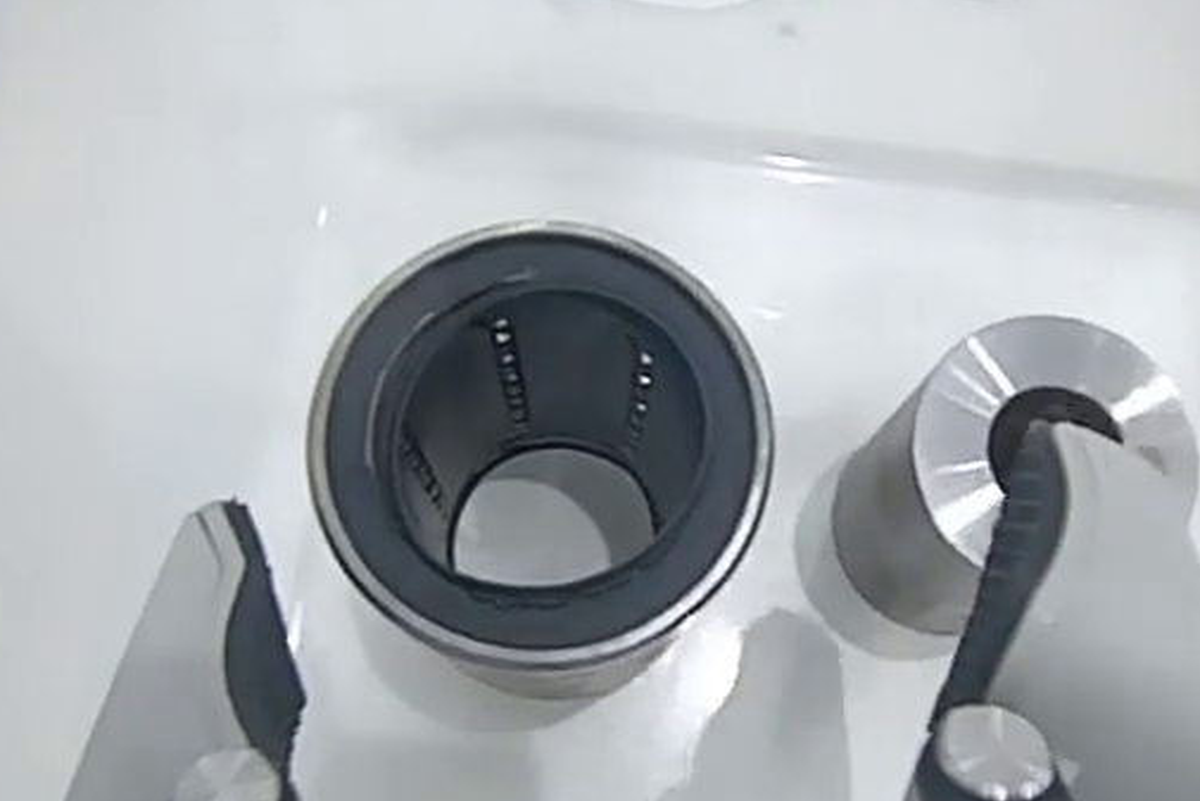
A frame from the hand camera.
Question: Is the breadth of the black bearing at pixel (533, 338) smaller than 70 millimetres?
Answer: yep

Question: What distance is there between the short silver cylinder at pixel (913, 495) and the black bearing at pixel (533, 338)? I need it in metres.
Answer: 0.053 metres

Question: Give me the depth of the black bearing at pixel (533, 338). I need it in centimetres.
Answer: 13.7 centimetres

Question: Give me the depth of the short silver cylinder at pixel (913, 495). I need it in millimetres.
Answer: 148 millimetres

